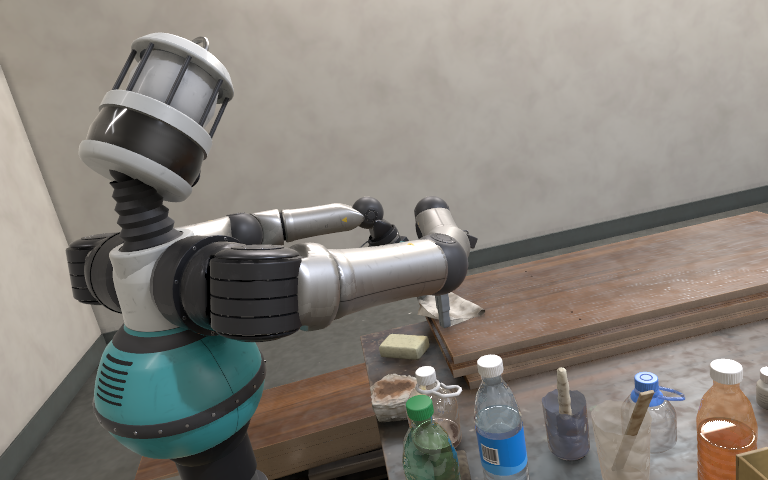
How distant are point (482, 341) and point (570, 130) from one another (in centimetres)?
276.5

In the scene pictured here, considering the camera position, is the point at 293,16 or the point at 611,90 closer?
the point at 293,16

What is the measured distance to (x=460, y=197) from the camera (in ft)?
11.497

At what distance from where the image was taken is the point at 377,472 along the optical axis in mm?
1945

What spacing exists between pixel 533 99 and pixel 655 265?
7.795 feet

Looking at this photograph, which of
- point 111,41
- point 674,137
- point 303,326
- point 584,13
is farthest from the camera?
point 674,137

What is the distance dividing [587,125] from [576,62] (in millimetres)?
394

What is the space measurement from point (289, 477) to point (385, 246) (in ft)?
5.271

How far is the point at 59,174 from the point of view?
3156 mm

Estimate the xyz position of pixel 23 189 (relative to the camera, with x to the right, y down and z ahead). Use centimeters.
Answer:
(-191.0, -26.8, 292.6)

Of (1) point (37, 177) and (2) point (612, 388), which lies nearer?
(2) point (612, 388)

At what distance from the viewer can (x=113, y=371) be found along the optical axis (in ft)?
2.190

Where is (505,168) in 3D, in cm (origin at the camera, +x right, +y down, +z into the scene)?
(76.8, -45.2, 349.0)

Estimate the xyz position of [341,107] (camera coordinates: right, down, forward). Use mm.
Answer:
(-251, -781, 3258)

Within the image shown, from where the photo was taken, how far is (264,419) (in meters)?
1.951

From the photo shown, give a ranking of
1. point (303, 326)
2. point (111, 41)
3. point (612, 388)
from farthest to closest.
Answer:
point (111, 41) → point (612, 388) → point (303, 326)

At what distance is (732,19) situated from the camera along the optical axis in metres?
3.418

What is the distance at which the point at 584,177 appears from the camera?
11.732ft

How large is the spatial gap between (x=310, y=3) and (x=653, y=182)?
2.450 metres

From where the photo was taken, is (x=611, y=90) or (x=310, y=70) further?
(x=611, y=90)

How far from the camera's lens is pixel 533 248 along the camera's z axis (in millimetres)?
3653

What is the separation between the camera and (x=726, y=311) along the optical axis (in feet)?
3.405

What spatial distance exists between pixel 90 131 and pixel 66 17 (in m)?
2.872
